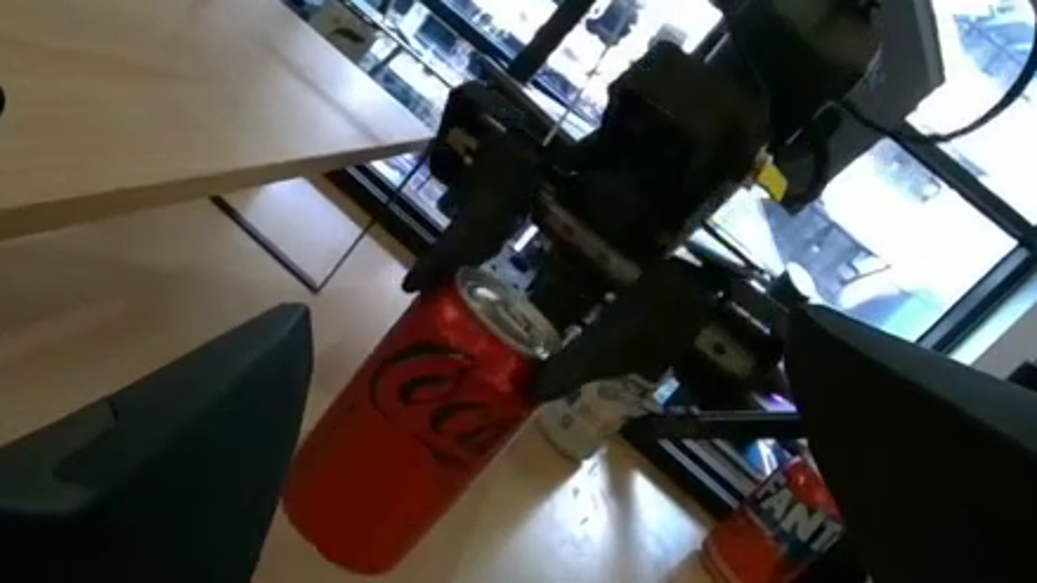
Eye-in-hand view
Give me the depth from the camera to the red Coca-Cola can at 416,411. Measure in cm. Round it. 28 cm
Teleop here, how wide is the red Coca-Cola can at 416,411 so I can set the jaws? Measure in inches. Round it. 2 in
